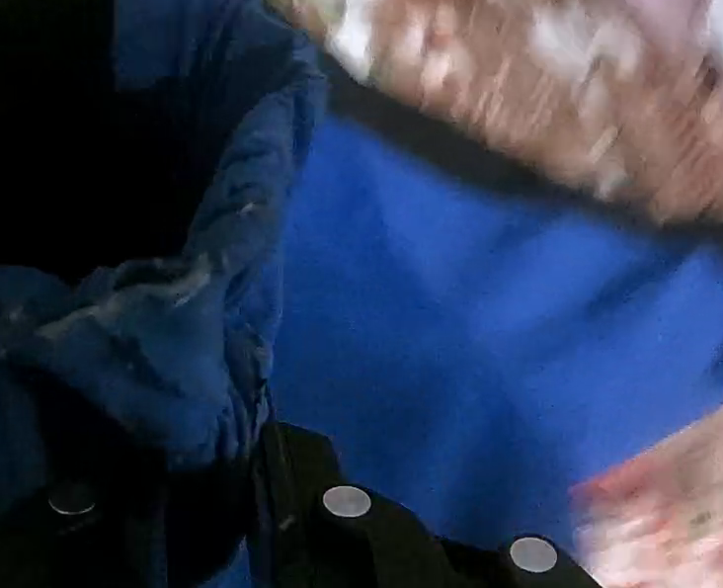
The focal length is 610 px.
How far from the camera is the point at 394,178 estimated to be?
27.3 centimetres

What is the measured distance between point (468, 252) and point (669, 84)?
0.488 meters

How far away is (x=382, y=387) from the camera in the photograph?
8.45 inches

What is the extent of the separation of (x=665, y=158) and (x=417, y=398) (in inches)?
17.47

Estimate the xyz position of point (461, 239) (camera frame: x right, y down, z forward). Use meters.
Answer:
(0.048, -0.025, 0.288)

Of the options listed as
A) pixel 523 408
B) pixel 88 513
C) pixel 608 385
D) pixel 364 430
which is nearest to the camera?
pixel 88 513

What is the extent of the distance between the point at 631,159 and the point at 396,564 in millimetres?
491

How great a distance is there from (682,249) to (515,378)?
0.238m

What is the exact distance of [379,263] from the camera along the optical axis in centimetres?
24.8

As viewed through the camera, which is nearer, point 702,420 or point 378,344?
point 378,344

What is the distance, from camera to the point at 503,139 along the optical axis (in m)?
0.388

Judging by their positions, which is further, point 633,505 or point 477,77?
point 477,77

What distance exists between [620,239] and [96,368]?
0.354m

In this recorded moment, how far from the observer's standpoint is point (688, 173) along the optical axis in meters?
0.547

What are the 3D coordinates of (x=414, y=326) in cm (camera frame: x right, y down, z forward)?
(2.1, 1.3, 24.1)

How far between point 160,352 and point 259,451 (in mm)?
27

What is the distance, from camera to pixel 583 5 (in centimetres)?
55.2

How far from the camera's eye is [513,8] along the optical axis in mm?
464

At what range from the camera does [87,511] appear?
0.075 meters

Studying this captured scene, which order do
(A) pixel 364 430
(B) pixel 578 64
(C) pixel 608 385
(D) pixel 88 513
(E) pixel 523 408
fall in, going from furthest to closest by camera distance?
(B) pixel 578 64 → (C) pixel 608 385 → (E) pixel 523 408 → (A) pixel 364 430 → (D) pixel 88 513

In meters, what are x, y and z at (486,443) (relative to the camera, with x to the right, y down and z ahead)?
(0.050, 0.057, 0.228)

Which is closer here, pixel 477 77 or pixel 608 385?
pixel 608 385

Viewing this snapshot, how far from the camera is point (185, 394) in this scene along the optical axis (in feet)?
0.306
